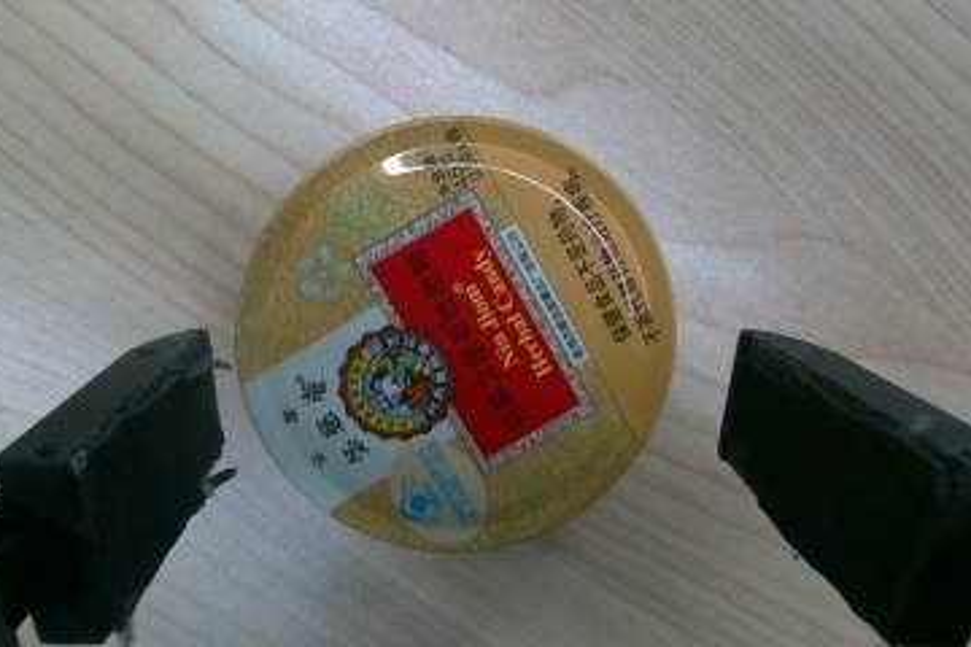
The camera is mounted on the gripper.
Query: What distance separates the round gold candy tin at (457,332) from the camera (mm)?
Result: Approx. 90 millimeters
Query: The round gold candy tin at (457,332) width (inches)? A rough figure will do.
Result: Approx. 3 inches
